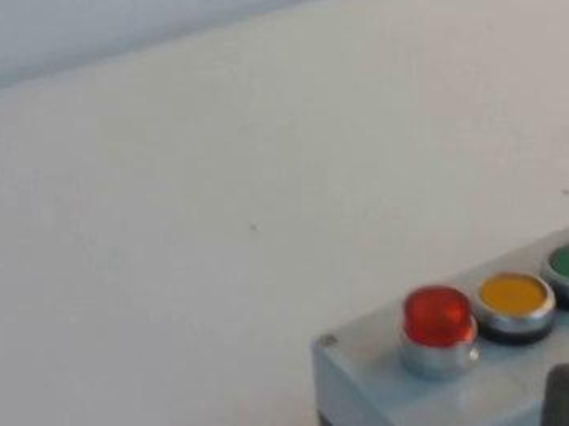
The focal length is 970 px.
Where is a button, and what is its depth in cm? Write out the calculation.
Location: (513, 300)
Opposite edges: (475, 303), (553, 313)
Size in the image = √((553 - 475)² + (313 - 303)²) = 79 px
Physical size ≈ 2.7 cm
Depth = focal length · physical size / size in the image = 970 · 2.7 / 79 = 33.2 cm
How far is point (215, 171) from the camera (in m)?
0.627
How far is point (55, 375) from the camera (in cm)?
48.4
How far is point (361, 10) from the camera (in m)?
0.816
